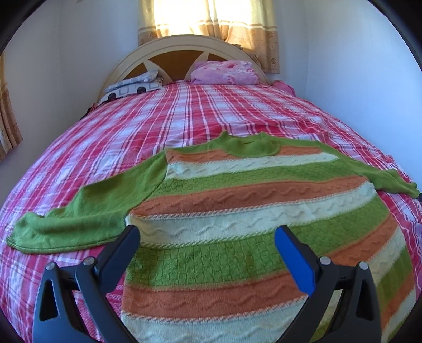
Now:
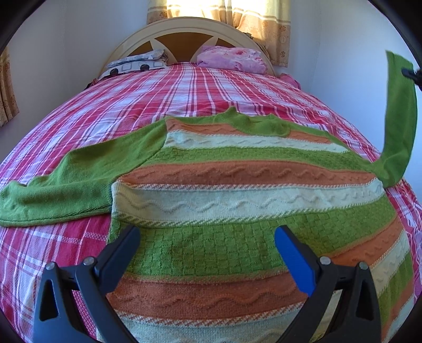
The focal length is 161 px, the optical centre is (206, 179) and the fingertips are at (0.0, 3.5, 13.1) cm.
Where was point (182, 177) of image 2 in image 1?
[182, 207]
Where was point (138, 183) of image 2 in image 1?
[147, 215]
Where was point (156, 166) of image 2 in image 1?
[160, 198]
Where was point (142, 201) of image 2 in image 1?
[152, 229]
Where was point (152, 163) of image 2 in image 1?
[156, 196]
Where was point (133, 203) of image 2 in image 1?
[144, 231]
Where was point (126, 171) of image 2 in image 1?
[136, 204]
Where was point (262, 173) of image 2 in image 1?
[249, 197]
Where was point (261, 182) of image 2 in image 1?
[249, 204]
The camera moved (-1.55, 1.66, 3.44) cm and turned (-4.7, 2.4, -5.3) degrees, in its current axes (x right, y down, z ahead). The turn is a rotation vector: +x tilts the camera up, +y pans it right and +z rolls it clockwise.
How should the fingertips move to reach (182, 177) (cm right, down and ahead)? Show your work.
In image 1: (182, 207)
Lens distortion: small
With the camera's turn undone = (182, 207) rotated by (4.7, -2.4, 5.3) degrees = (173, 191)
Disparity in y = 191 - 177 = 14 px
Pixels from centre = 191 - 179 = 12 px
Depth = (focal length * move down - pixels from centre * move ahead) / disparity = (161 * 1.66 - 12 * 3.44) / 14 = (267.26 - 41.28) / 14 = 225.98 / 14 = 16.1 cm
Right of the camera = (x - centre x) * depth / focal length = (182 - 206) * 16.1 / 161 = -2.4 cm
Down from the camera = (y - centre y) * depth / focal length = (177 - 179) * 16.1 / 161 = -0.2 cm
From the fingertips = (right, down, depth) - fingertips = (-2.4, -0.2, 16.1) - (0.0, 3.5, 13.1) = (-2.4, -3.7, 3.0) cm
Would the fingertips close on that exact spot? no
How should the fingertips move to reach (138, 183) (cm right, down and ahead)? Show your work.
In image 1: (147, 215)
Lens distortion: too large to triangulate
Depth: about 15.1 cm
Right of the camera: about -6.8 cm
Down from the camera: about 0.4 cm
From the fingertips = (right, down, depth) - fingertips = (-6.8, 0.4, 15.1) - (0.0, 3.5, 13.1) = (-6.8, -3.1, 2.0) cm
Would the fingertips close on that exact spot? no
